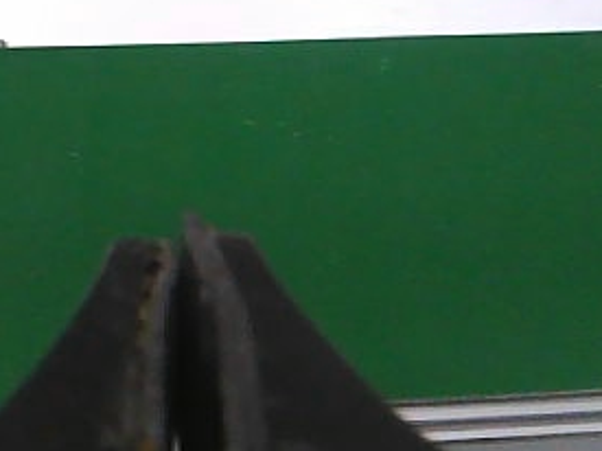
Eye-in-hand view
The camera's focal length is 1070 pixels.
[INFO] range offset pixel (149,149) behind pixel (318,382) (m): 0.278
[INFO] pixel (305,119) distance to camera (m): 0.379
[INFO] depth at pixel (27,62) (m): 0.379
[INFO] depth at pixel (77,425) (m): 0.075
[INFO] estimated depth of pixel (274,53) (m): 0.397
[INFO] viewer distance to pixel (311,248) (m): 0.346
